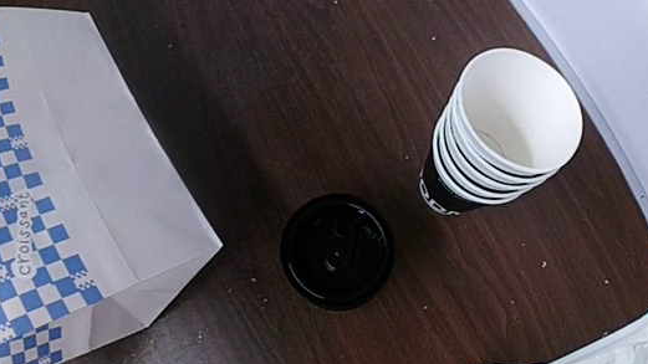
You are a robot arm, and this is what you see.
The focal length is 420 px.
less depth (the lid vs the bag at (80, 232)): the bag
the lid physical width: 3.5 inches
